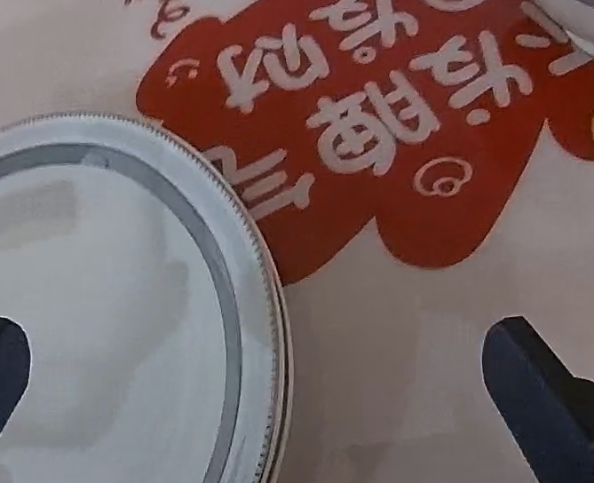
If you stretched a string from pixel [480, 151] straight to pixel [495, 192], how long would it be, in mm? Just about 16 mm.
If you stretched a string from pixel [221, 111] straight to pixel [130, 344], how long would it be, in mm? Just about 98 mm.
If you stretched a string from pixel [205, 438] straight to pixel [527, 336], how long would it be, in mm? Just about 95 mm.
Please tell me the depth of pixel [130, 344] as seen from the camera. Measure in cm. It's roughly 16.8 cm from the lens.
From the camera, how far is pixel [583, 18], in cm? 14.6 cm from the camera.
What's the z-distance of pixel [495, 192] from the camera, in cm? Estimated at 17.1 cm.
